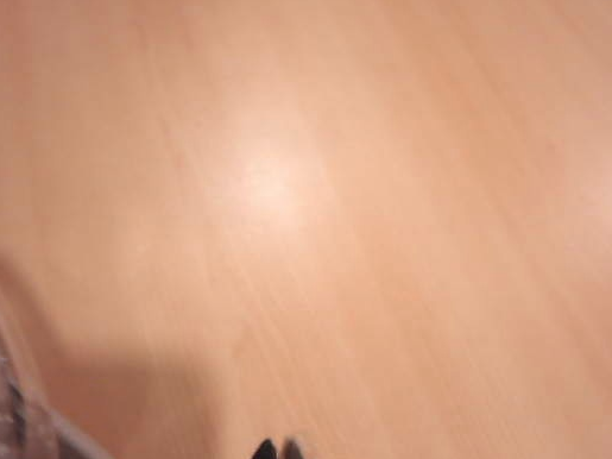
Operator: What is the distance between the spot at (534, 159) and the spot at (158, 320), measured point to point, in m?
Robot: 0.250 metres.
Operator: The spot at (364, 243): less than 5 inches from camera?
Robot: No.
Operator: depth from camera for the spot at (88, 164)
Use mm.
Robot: 297 millimetres.
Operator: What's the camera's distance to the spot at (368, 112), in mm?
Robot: 348 millimetres.
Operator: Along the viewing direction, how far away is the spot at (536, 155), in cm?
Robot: 34.9 centimetres.
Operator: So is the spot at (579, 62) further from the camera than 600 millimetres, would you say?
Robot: No.
